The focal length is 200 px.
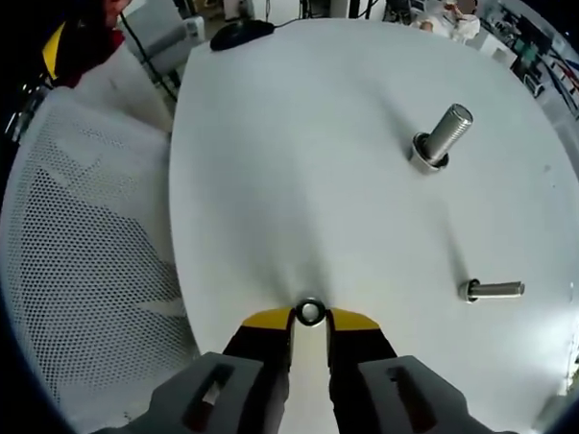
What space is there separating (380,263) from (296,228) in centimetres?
6.2

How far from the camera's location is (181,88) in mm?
206

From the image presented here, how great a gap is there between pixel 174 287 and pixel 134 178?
0.109 m

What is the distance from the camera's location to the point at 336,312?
9.7cm

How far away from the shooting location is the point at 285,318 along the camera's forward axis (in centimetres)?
9.1

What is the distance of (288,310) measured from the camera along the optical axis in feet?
0.327

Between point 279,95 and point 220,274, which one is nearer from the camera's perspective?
point 220,274

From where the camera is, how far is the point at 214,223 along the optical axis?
14.3 cm

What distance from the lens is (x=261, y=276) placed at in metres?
0.129

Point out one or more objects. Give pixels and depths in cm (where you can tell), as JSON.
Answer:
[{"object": "large bolt", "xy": [439, 139], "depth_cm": 10.7}, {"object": "small bolt", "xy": [494, 290]}, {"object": "washer", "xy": [309, 312], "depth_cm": 11.8}]

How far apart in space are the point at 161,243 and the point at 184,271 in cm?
3.6

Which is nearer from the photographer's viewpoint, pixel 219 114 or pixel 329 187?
pixel 329 187

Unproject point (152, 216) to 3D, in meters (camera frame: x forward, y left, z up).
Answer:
(0.153, 0.123, 0.001)

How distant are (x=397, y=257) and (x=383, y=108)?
0.142 metres

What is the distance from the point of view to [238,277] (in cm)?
13.0

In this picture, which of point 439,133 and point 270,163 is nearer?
point 439,133

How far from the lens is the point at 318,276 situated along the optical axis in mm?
126

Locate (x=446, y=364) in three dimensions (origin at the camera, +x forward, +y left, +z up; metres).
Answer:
(0.091, -0.123, -0.117)
